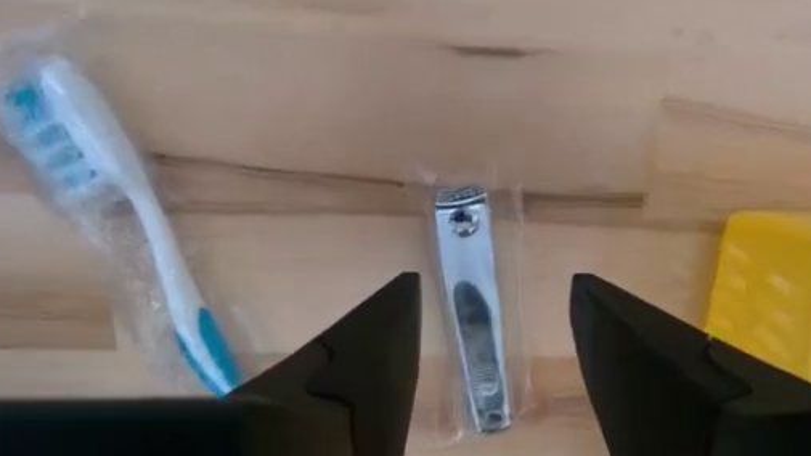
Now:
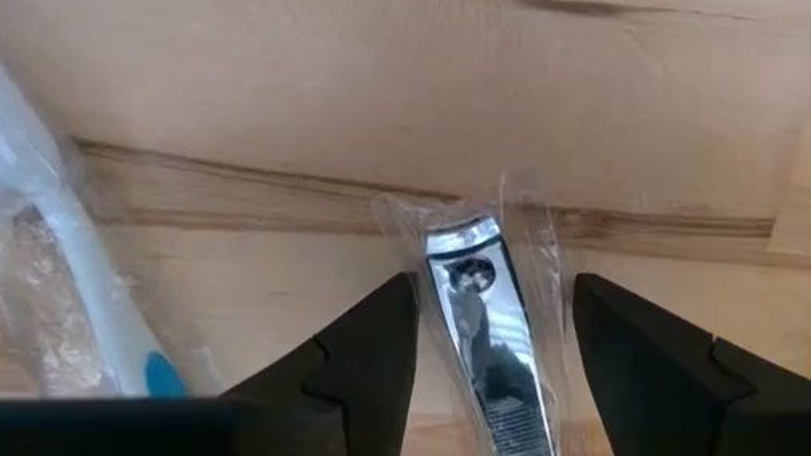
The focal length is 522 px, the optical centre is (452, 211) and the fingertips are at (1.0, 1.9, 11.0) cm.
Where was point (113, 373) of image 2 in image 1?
[176, 321]
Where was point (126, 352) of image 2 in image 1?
[184, 306]
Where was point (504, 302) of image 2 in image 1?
[482, 249]
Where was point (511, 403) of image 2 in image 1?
[479, 330]
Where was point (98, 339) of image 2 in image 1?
[167, 295]
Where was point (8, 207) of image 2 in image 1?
[111, 200]
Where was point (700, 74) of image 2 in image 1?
[582, 94]
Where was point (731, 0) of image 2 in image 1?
[597, 45]
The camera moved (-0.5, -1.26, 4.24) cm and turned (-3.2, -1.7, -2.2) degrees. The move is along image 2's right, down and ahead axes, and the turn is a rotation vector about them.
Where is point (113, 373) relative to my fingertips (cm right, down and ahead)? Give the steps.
In image 1: (176, 321)
Lens distortion: small
Without the rotation = (176, 321) rotated by (3.2, 1.7, 2.2) degrees = (195, 279)
Disparity in y = 279 − 373 = -94 px
Pixels from centre = 279 − 211 = 68 px
Depth = (focal length × move down − pixels from centre × move ahead) / disparity = (522 × (-1.26) − 68 × 4.24) / (-94) = (-657.72 − 288.32) / (-94) = -946.04 / (-94) = 10.1 cm
Right of the camera ≈ -6.7 cm
Down from the camera ≈ 3.2 cm
From the fingertips = (right, down, depth) − fingertips = (-6.7, 3.2, 10.1) − (1.0, 1.9, 11.0) = (-7.7, 1.3, -0.9) cm
Between the fingers? no
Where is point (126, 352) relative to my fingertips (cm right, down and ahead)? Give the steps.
In image 1: (184, 306)
Lens distortion: small
Without the rotation = (184, 306) rotated by (3.2, 1.7, 2.2) degrees = (203, 265)
Disparity in y = 265 − 352 = -87 px
Pixels from centre = 265 − 211 = 54 px
Depth = (focal length × move down − pixels from centre × move ahead) / disparity = (522 × (-1.26) − 54 × 4.24) / (-87) = (-657.72 − 228.96) / (-87) = -886.68 / (-87) = 10.2 cm
Right of the camera = (x − centre x) × depth / focal length = (126 − 452) × 10.2 / 522 = -6.4 cm
Down from the camera = (y − centre y) × depth / focal length = (352 − 211) × 10.2 / 522 = 2.8 cm
From the fingertips = (right, down, depth) − fingertips = (-6.4, 2.8, 10.2) − (1.0, 1.9, 11.0) = (-7.4, 0.9, -0.8) cm
Between the fingers? no
